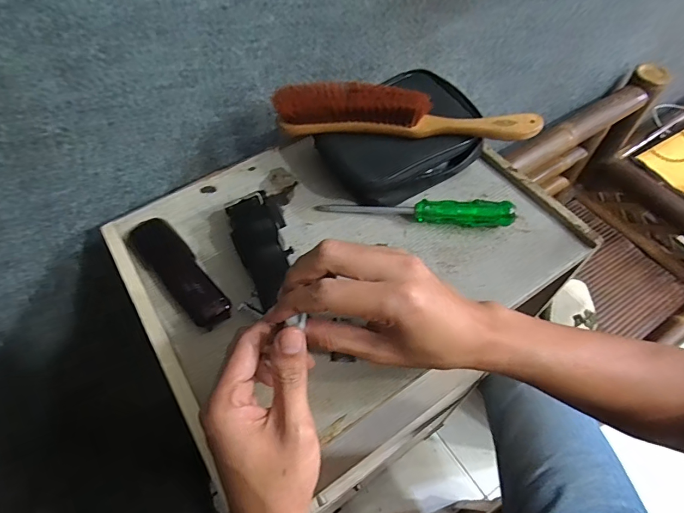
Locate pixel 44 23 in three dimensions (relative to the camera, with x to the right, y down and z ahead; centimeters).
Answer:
(-22.6, -17.7, 31.8)

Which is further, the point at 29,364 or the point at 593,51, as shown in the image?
the point at 593,51

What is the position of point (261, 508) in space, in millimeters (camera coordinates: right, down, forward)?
(-47, 149, 247)

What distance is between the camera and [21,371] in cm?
54.6

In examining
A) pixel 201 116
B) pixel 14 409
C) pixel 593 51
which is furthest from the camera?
pixel 593 51

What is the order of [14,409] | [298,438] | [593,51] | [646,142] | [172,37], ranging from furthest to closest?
[646,142] → [593,51] → [14,409] → [172,37] → [298,438]

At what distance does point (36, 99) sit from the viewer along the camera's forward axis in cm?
34.9

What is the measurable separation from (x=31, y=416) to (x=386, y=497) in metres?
0.85

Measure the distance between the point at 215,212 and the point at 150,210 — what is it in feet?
0.23

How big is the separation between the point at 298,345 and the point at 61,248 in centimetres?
34.5

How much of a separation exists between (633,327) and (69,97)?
3.793 feet

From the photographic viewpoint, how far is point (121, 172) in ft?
1.44

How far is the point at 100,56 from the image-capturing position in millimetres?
356

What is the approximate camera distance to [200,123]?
1.484ft

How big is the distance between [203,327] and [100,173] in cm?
20.1

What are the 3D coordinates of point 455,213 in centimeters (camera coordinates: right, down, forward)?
(11.1, -4.2, 40.8)

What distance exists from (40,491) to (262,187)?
469mm

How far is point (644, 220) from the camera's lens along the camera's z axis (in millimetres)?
1140

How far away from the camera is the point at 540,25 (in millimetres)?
687

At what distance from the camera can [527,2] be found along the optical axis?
2.071 feet

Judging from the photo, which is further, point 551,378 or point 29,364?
point 29,364

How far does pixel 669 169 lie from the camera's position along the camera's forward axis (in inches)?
47.36

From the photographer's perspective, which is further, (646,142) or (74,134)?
(646,142)
